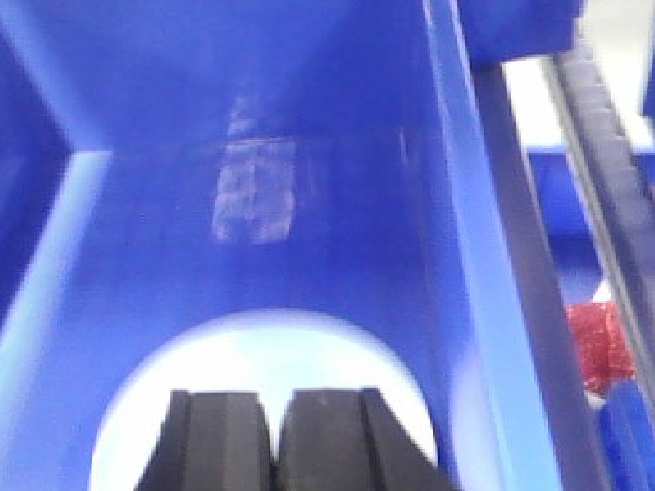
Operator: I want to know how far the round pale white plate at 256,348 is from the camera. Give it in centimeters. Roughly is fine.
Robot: 45 centimeters.
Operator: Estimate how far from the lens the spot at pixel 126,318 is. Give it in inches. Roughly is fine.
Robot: 21 inches.
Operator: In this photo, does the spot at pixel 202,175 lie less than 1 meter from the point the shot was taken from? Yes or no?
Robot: Yes.
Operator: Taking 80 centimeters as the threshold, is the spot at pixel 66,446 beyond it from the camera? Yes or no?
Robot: No.
